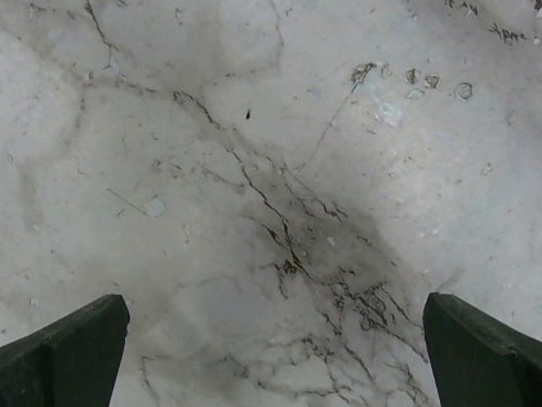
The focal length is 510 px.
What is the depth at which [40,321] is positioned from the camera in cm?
19.1

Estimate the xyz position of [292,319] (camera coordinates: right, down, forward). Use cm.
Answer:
(0.8, 4.4, 19.0)

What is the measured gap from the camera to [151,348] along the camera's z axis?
19.2cm

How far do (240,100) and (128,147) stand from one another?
4.2 centimetres

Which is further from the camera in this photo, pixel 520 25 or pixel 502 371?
pixel 520 25

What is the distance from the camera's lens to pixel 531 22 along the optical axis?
16.8 cm

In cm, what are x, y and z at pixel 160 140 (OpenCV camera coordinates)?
(-3.7, -2.1, 17.7)

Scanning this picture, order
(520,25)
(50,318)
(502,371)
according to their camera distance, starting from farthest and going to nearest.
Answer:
(50,318)
(520,25)
(502,371)

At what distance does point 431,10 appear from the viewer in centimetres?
16.8

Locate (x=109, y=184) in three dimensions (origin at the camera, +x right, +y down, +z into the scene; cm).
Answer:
(-5.6, -0.6, 18.0)

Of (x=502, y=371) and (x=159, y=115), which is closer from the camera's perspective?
(x=502, y=371)

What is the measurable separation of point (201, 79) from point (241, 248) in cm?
6.0

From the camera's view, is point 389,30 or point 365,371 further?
point 365,371

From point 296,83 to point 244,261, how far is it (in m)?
0.065

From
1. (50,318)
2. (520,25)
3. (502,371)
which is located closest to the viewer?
(502,371)

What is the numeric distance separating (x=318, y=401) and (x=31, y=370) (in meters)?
0.129

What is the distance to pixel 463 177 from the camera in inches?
7.02

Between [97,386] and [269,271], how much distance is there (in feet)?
0.252

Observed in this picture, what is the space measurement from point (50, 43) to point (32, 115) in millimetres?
24

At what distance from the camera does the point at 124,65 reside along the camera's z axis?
173 millimetres

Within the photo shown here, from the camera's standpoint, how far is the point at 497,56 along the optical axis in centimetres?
17.0

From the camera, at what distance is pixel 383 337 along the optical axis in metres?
0.191

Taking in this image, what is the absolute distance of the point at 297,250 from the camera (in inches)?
7.25
